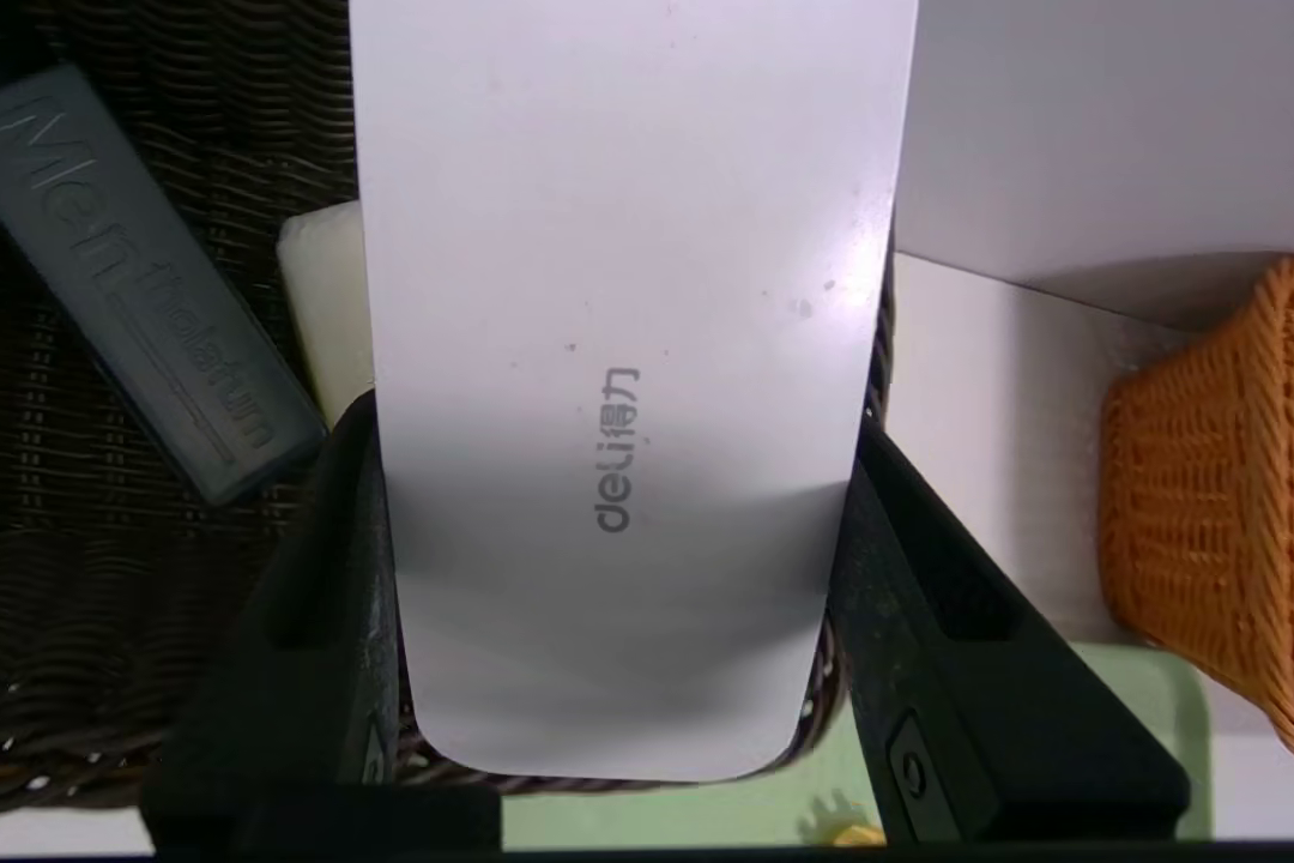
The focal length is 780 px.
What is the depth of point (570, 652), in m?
0.106
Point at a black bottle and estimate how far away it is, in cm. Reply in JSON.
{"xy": [126, 288], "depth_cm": 17.3}
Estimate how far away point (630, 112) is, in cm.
8.0
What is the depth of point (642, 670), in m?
0.107
